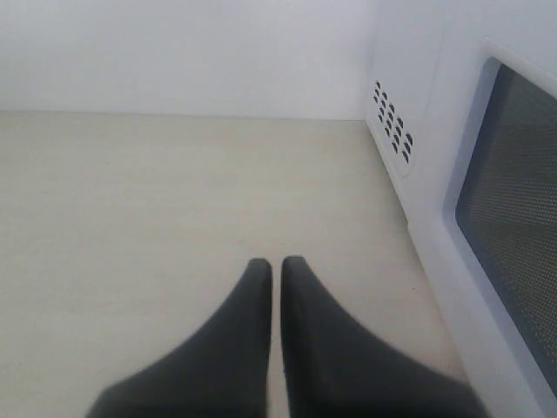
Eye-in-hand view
### I need the approach-axis distance from the fingertips to the microwave located at (x=461, y=102).
7.9 inches

### to point at the microwave located at (x=461, y=102) how must the gripper move in left right and up down
right 5.0 inches, up 0.9 inches

